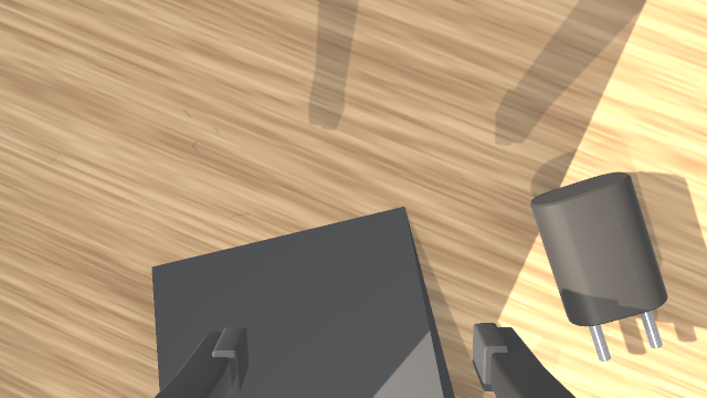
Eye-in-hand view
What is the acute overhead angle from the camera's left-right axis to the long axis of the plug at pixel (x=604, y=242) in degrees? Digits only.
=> 70
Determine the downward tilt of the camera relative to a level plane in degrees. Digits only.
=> 76
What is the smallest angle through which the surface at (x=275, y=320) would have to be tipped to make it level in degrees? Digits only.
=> 26
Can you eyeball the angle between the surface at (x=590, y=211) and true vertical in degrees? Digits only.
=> 90
